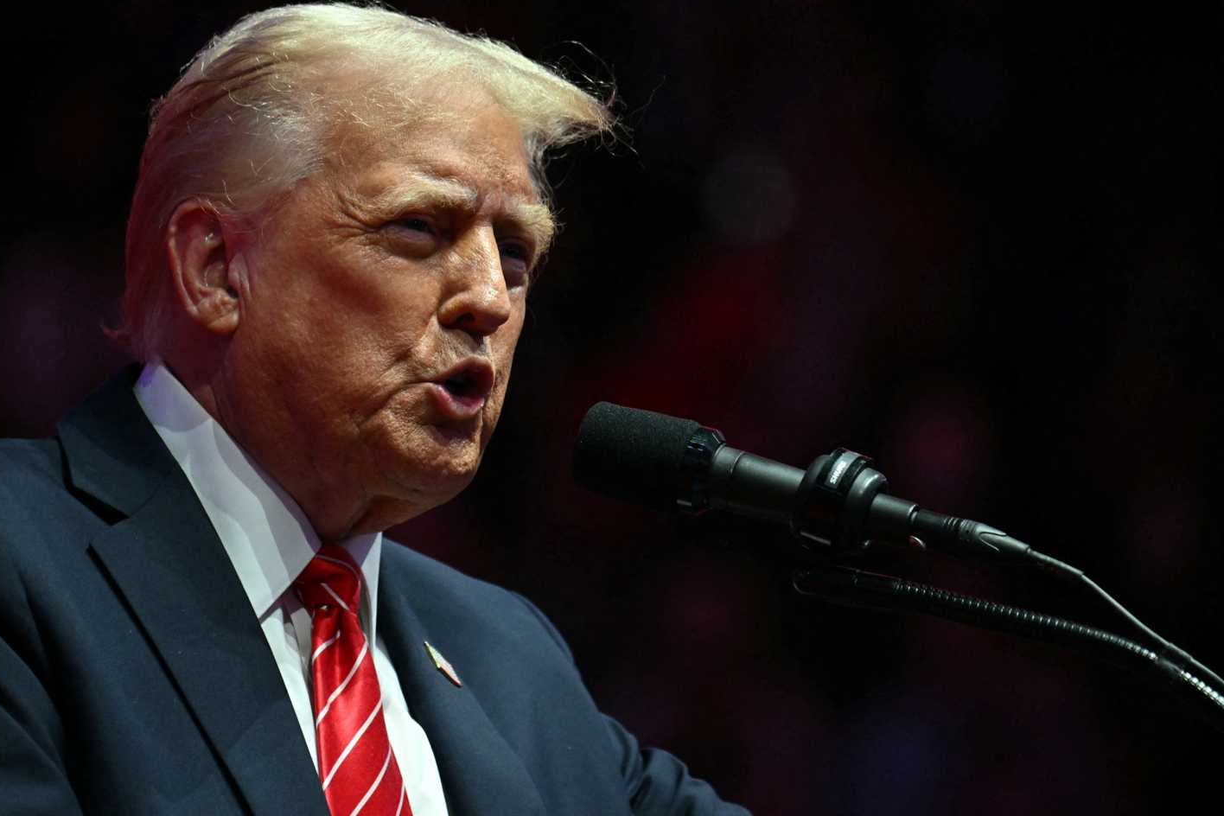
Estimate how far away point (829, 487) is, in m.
4.423
